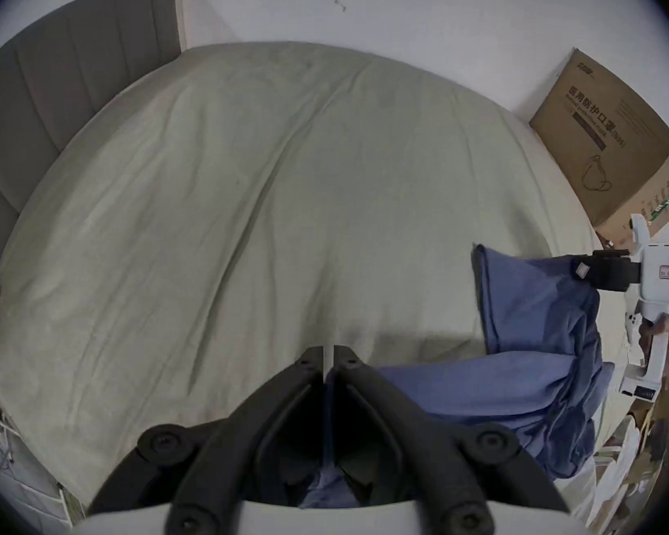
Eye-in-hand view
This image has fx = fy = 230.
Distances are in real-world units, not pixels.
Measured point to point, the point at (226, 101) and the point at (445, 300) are 44.5 centimetres apart.
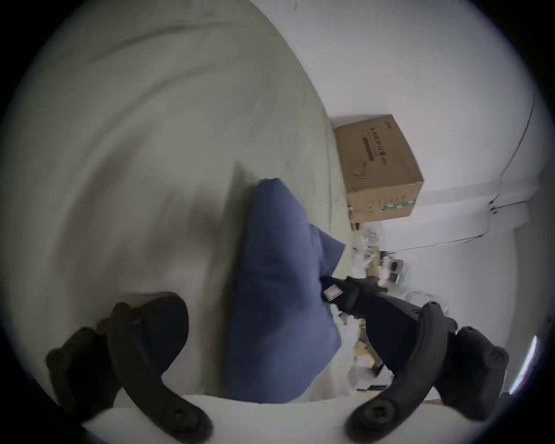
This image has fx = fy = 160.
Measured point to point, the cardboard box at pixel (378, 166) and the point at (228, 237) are 102.6 centimetres apart.
